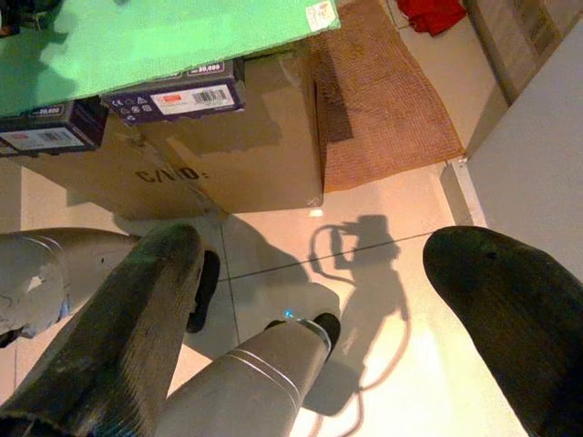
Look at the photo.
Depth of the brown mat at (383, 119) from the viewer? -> Somewhere near 85 centimeters.
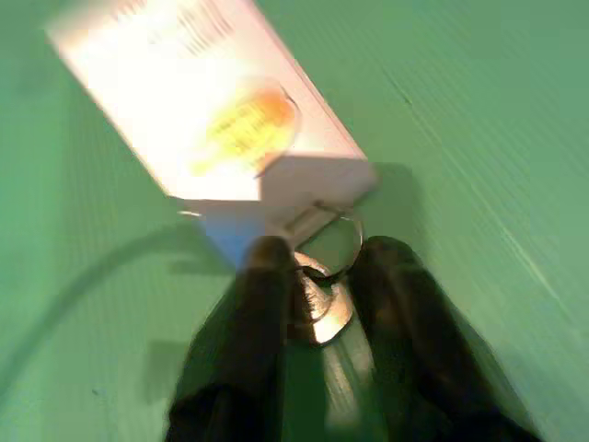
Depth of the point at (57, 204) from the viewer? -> Somewhere near 15 centimeters.
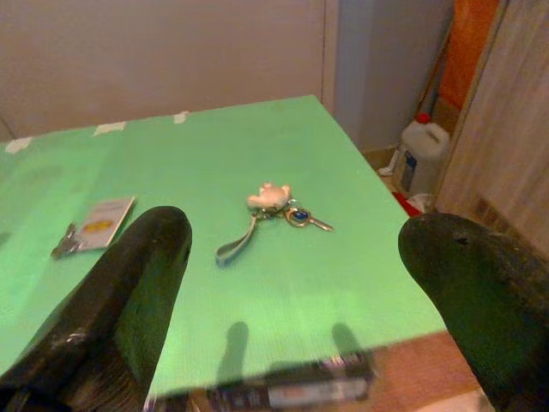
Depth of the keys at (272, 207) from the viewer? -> Somewhere near 36 centimeters.
